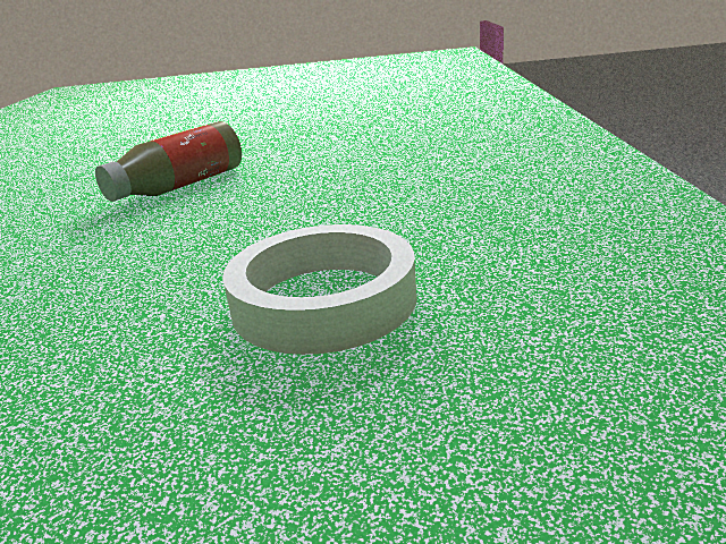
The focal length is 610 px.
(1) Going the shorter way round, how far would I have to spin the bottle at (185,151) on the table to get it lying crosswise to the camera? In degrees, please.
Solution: 49°
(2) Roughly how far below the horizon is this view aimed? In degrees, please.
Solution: 27°
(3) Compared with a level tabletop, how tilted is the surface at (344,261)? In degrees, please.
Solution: 90°
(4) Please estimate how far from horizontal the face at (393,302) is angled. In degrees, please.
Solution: 90°
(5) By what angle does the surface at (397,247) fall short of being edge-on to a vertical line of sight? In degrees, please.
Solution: 89°
